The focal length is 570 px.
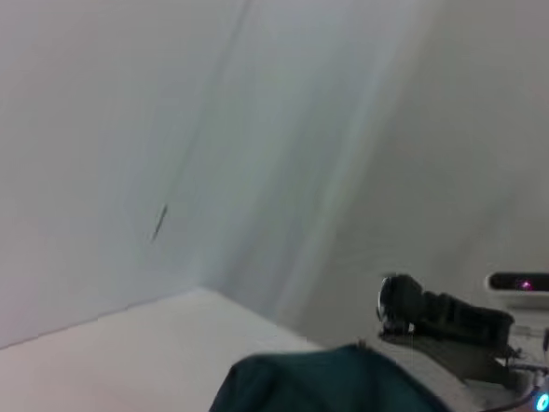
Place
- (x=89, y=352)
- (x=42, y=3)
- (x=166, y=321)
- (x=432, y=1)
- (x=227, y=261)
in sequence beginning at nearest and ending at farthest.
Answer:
(x=42, y=3) → (x=89, y=352) → (x=166, y=321) → (x=227, y=261) → (x=432, y=1)

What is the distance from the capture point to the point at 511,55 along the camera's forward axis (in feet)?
4.94

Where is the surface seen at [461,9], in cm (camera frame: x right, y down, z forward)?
(49.9, -52.4, 153.1)

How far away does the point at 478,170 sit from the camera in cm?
153.3

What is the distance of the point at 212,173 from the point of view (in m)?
0.76

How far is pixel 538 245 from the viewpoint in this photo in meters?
1.51

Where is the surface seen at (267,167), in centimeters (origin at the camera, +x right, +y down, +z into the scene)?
(-1.1, -6.3, 92.0)

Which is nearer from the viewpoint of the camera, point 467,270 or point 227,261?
point 227,261

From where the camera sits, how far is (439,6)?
144.1 cm

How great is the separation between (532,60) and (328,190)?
0.67m

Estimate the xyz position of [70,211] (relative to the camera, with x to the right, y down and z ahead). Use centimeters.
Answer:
(-19.3, 0.5, 53.8)

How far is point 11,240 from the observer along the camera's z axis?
0.49 metres

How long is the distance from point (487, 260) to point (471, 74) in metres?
0.50

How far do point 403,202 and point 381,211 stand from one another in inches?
2.46

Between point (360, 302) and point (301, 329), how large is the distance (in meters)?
0.19

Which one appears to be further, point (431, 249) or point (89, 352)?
point (431, 249)

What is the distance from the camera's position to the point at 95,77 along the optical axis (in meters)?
0.49

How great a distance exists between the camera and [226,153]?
0.77 metres

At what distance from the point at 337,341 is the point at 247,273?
645mm

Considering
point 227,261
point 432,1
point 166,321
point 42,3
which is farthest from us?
point 432,1

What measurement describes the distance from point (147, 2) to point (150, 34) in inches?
1.20

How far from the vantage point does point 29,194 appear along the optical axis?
18.93 inches

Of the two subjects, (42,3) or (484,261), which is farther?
(484,261)
